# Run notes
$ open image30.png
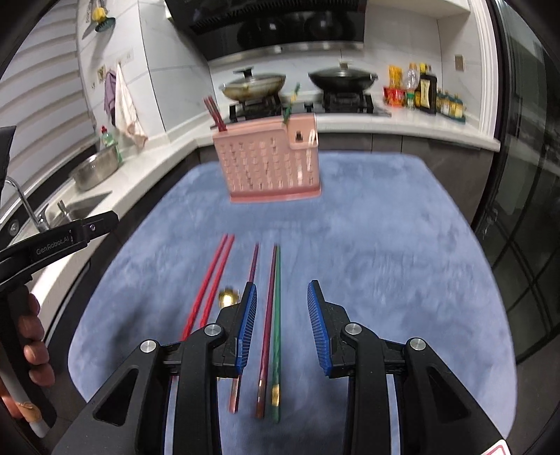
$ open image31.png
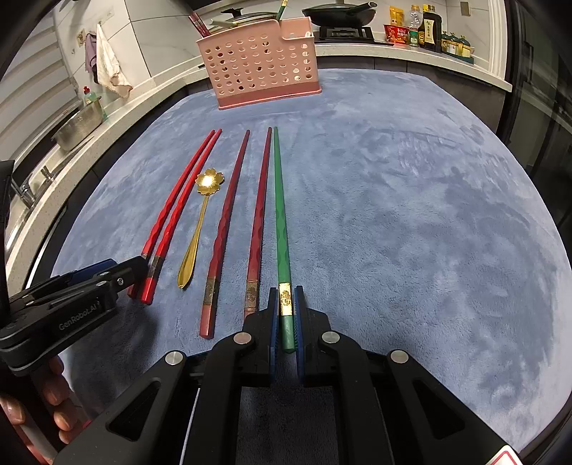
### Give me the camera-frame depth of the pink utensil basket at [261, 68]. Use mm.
The camera is 273 mm from the pink utensil basket at [261, 68].

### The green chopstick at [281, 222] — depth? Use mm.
Depth: 158 mm.

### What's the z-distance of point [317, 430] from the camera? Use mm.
Its depth is about 79 mm.

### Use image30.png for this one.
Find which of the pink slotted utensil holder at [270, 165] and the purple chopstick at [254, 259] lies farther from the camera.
The more distant is the pink slotted utensil holder.

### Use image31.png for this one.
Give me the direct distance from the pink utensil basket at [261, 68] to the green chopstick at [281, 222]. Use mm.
That's roughly 287 mm.

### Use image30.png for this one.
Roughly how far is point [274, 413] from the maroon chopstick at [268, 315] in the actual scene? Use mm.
About 116 mm apart.

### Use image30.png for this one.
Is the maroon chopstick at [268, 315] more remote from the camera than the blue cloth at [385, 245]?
No

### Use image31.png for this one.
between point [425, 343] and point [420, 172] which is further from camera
Point [420, 172] is the farther one.

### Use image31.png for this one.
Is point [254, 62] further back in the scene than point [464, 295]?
Yes

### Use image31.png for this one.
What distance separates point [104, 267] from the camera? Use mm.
Point [104, 267] sits about 152 mm away.

